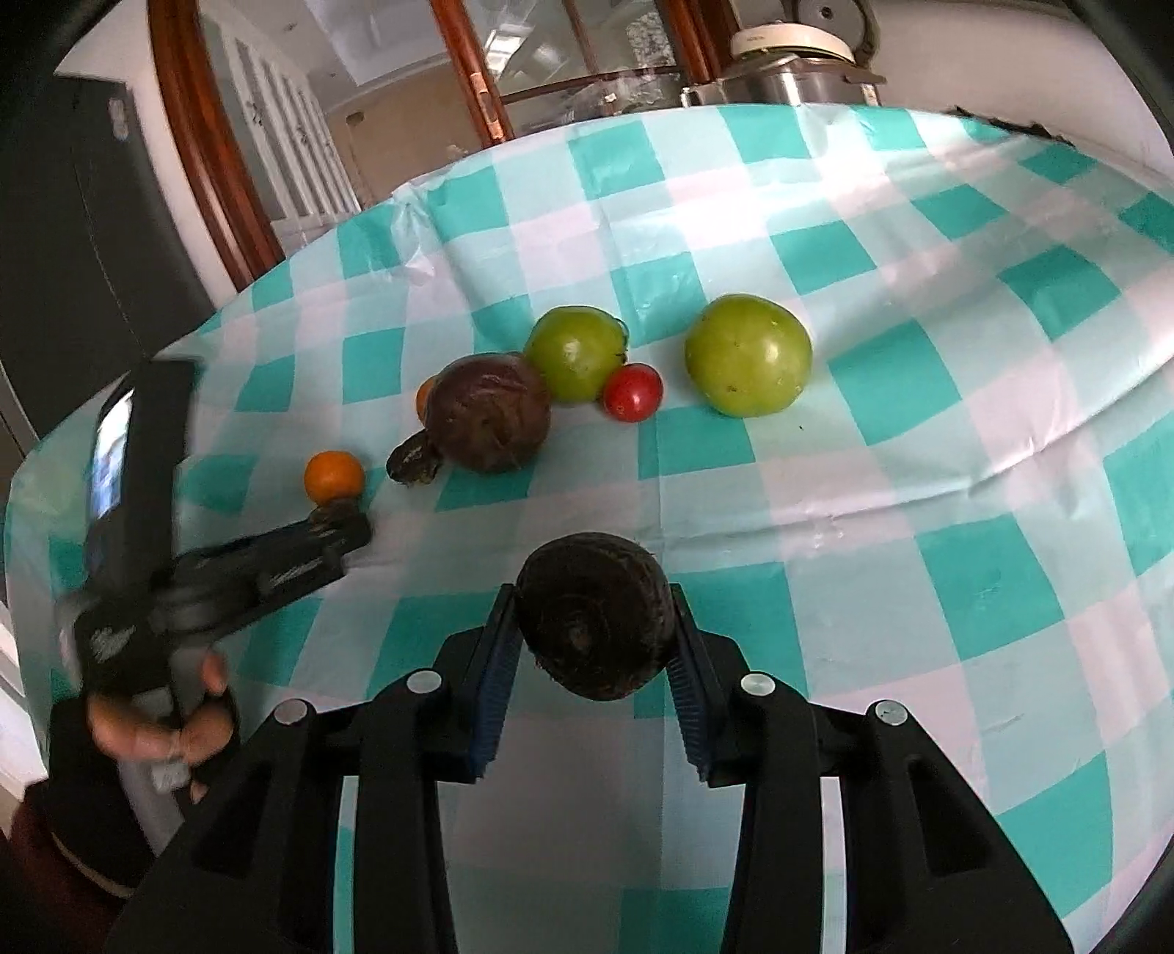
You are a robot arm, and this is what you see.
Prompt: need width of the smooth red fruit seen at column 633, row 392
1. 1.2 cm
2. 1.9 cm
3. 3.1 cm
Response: 3

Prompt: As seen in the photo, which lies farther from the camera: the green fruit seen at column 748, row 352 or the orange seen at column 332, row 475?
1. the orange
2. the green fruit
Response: 1

